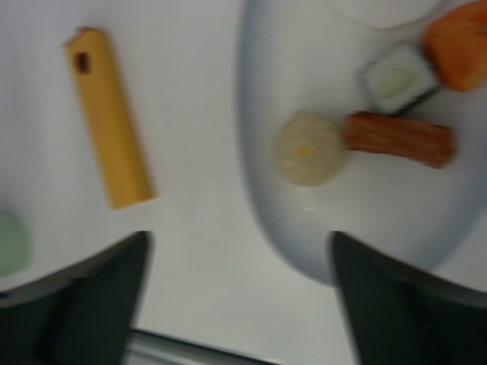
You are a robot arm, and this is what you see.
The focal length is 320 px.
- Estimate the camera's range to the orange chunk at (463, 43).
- ~0.194 meters.
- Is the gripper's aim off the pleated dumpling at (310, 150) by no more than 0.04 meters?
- Nope.
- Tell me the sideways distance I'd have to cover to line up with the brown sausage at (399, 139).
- Right: 0.112 meters.
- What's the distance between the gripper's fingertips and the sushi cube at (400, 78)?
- ~0.165 meters.
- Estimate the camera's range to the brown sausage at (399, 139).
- ~0.220 meters.
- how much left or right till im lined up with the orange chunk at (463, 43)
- Right: 0.139 meters.
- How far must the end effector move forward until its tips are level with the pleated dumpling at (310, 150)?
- ~0.100 meters.
